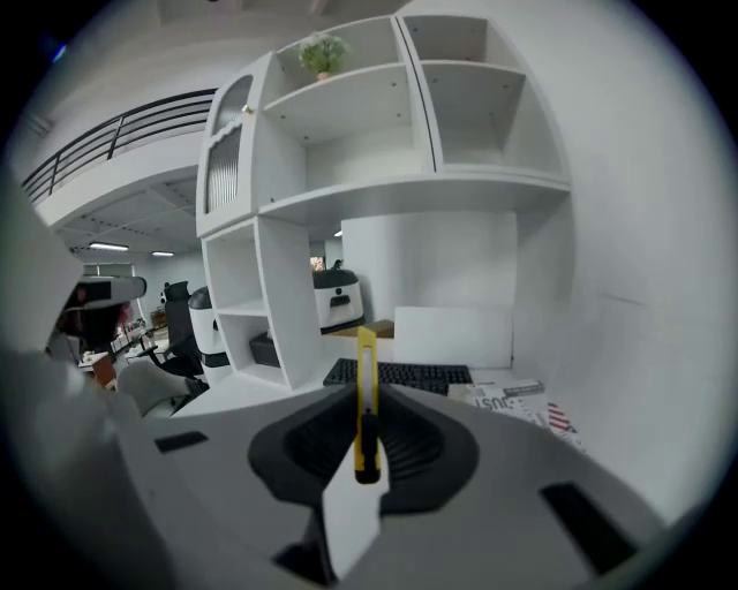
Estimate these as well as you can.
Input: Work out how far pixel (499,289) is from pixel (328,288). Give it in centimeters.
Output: 103.4
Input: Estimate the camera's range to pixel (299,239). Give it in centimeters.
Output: 52.7
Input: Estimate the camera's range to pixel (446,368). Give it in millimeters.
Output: 489
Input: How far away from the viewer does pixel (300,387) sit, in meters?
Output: 0.476
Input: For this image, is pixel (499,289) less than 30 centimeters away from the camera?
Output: no
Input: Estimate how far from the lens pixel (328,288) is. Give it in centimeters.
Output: 123.4
